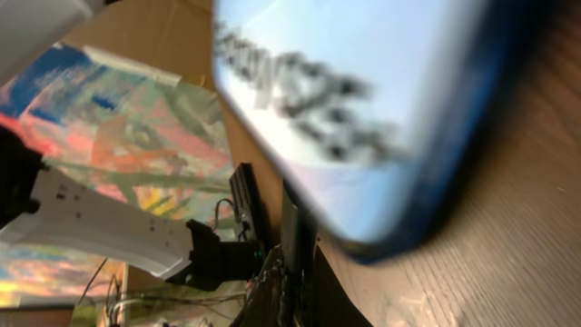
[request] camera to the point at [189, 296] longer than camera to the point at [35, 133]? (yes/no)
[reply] No
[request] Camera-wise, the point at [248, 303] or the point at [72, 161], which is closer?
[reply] The point at [248, 303]
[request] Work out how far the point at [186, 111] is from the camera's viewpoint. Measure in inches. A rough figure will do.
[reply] About 37 inches
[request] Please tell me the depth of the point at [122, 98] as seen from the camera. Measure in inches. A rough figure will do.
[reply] About 33 inches
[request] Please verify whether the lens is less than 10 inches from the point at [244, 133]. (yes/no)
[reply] No
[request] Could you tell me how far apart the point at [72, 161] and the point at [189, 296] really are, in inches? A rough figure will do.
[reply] About 32 inches
